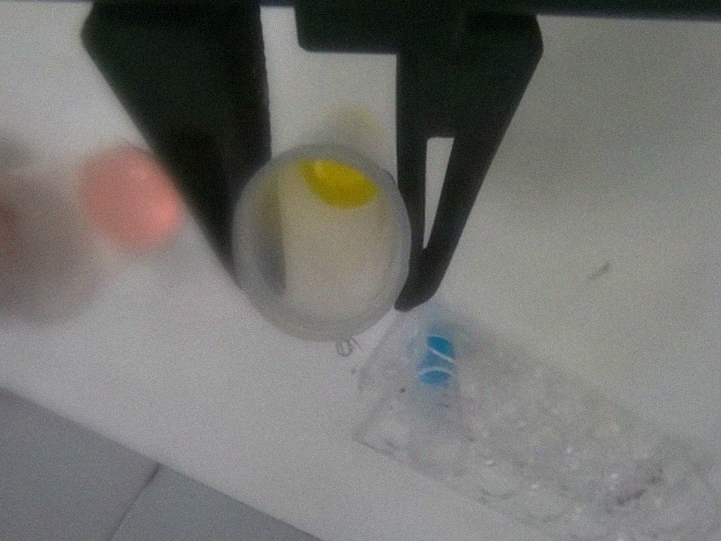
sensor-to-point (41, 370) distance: 0.402 m
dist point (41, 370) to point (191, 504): 0.164 m
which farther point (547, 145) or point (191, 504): Point (191, 504)
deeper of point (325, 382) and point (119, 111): Point (325, 382)
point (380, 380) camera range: 0.368 m
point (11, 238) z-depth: 0.357 m
